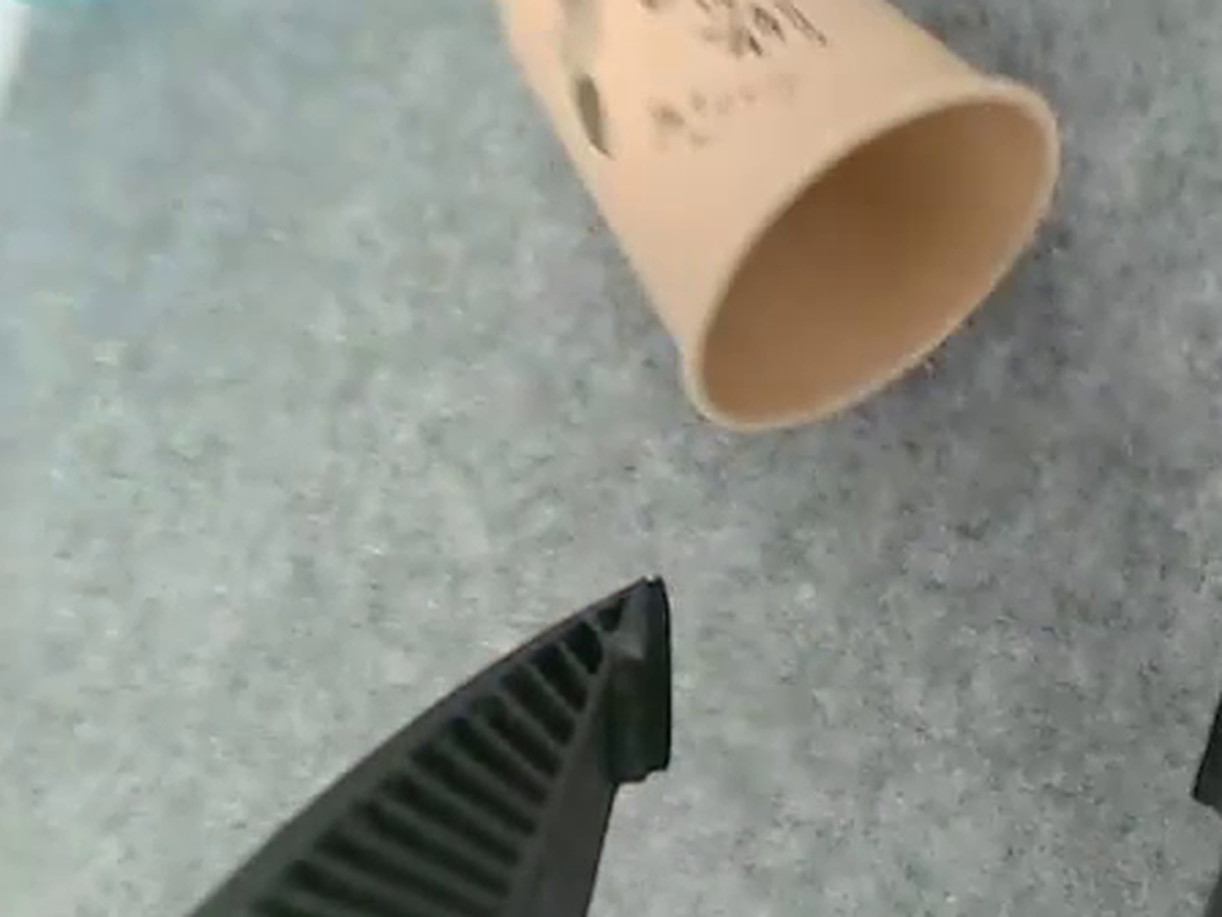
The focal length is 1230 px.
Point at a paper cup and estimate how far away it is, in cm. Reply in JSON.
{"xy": [784, 124], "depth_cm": 18.0}
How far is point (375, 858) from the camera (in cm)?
9.1
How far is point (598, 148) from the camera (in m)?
0.212
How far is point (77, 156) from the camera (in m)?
0.336
